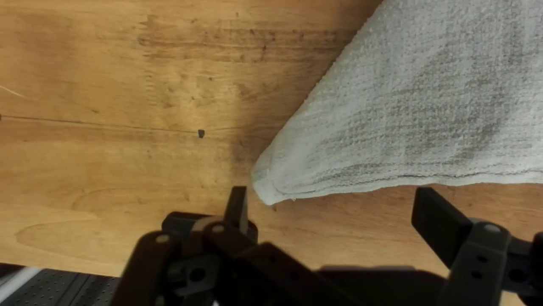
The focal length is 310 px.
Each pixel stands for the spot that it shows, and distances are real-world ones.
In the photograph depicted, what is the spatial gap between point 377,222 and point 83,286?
103.6cm

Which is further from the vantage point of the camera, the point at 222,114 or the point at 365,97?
the point at 222,114

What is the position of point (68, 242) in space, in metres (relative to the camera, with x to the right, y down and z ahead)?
(-0.177, 0.076, 0.271)

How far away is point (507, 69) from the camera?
0.556 feet

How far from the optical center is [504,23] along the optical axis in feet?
0.525

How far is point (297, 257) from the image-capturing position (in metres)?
0.251

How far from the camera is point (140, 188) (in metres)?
0.238

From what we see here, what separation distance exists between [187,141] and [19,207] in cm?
16.6

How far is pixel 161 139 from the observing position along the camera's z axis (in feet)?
0.716

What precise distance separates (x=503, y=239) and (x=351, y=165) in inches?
4.03

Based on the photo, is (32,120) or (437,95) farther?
(32,120)

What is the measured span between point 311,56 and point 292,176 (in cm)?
7.6

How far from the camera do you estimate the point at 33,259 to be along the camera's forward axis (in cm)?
28.5

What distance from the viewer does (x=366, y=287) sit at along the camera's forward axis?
88 millimetres

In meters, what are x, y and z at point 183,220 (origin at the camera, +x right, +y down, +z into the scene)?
(-0.068, 0.051, 0.238)

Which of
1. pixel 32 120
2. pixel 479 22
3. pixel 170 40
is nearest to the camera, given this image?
pixel 479 22

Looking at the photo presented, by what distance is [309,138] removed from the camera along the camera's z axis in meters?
0.188

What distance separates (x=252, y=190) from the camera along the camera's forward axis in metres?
0.228

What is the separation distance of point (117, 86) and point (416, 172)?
204 millimetres

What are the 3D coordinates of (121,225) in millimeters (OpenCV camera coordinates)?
(-124, 58, 256)

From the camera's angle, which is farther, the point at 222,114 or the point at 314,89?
the point at 222,114

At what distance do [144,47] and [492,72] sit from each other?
0.662 feet

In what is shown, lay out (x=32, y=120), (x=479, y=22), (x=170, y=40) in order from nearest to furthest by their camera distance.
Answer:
(x=479, y=22)
(x=170, y=40)
(x=32, y=120)
